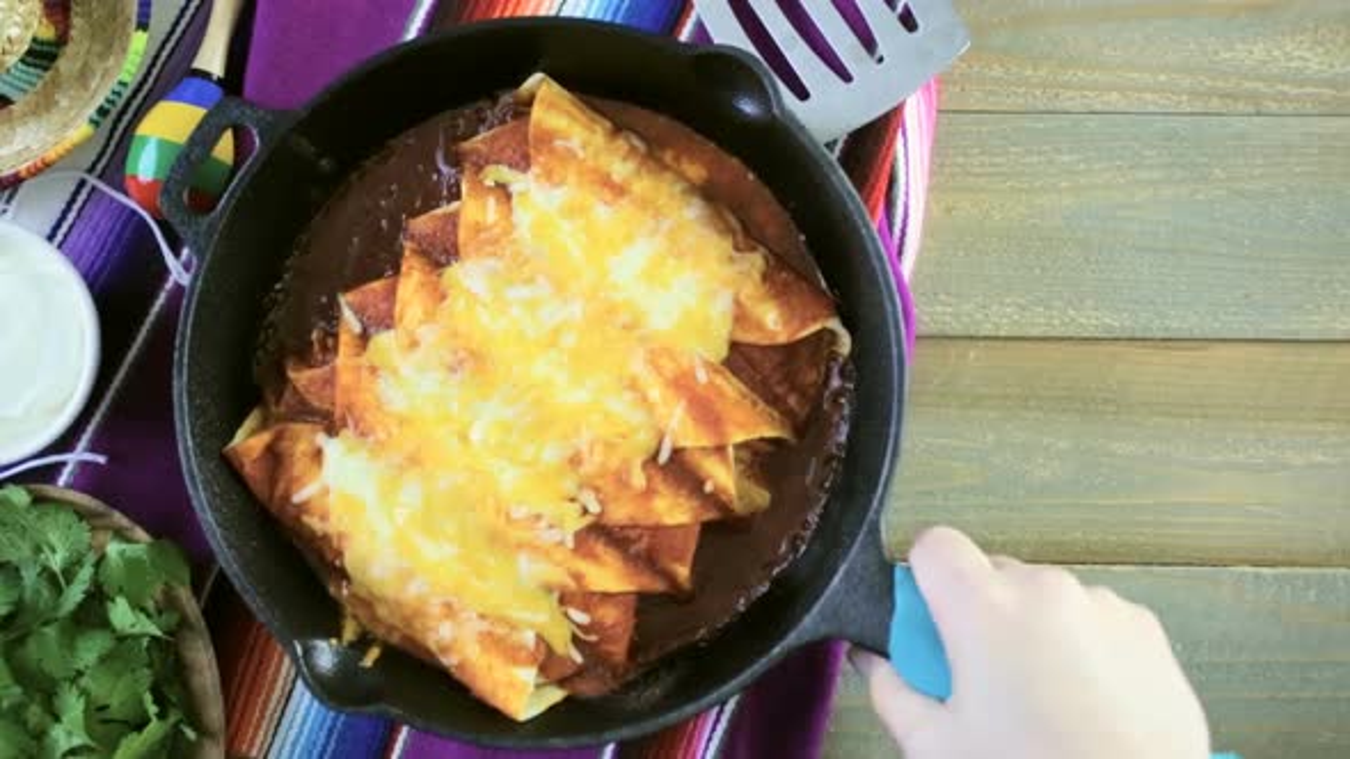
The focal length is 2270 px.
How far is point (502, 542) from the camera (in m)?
0.83
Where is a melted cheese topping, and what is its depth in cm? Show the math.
Pixel: (529, 389)
Endpoints: (392, 595), (671, 174)
Apparent size = √((671 - 392)² + (595 - 174)²) = 505 px
True size ≈ 18.6 cm
Depth = focal length × true size / apparent size = 2270 × 18.6 / 505 = 83.6 cm
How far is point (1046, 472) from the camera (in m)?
0.98
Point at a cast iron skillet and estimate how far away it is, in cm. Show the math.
Pixel: (294, 204)
Endpoints: (177, 163), (884, 568)
Apparent size = √((884 - 177)² + (568 - 163)²) = 815 px
True size ≈ 30.6 cm
Depth = focal length × true size / apparent size = 2270 × 30.6 / 815 = 85.2 cm
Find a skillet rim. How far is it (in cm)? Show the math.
Pixel: (868, 499)
Endpoints: (175, 348), (895, 444)
Apparent size = √((895 - 175)² + (444 - 348)²) = 726 px
True size ≈ 25.9 cm
Depth = focal length × true size / apparent size = 2270 × 25.9 / 726 = 81.0 cm
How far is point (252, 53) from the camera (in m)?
0.92
